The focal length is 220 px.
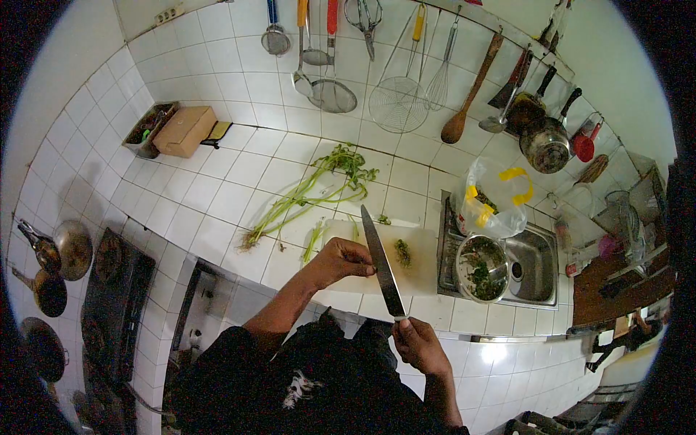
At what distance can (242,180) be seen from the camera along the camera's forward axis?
78.3 cm

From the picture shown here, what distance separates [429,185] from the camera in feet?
2.68

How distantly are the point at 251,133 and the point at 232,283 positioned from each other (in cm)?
99.9

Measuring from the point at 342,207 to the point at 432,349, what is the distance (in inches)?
21.48

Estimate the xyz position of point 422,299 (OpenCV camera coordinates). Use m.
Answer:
(0.253, 0.268, 0.639)

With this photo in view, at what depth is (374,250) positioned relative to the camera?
0.33m

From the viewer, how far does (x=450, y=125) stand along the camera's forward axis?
2.074ft

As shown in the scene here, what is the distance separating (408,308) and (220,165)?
888 millimetres

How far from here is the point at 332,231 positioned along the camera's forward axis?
712 mm

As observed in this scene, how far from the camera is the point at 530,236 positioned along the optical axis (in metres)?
0.88

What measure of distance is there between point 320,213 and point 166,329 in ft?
2.97

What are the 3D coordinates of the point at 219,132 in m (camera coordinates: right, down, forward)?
(-0.581, -0.389, 0.893)

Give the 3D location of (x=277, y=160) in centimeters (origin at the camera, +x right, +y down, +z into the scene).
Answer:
(-25.2, -21.3, 83.5)

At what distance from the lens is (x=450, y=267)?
2.256ft

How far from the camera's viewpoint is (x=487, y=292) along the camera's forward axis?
61.8 centimetres

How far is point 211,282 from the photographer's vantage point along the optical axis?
1.19m

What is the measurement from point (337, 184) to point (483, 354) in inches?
69.32

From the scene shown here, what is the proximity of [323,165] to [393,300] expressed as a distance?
1.976 feet
